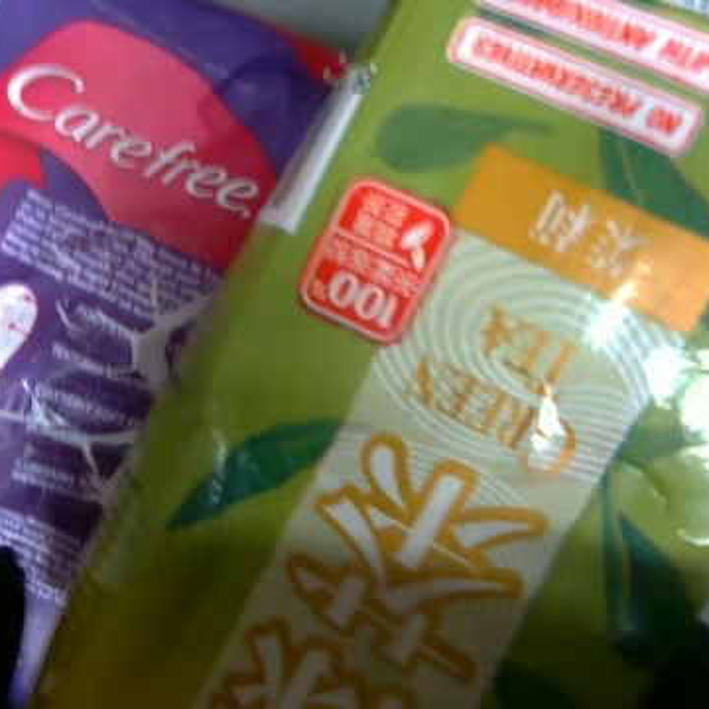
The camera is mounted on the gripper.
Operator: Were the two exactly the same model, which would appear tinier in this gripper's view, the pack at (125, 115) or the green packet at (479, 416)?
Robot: the pack
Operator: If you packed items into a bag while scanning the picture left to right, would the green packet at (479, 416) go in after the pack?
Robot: yes
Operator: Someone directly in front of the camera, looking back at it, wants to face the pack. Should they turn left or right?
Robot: right
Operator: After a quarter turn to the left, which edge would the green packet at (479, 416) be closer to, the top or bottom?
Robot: top
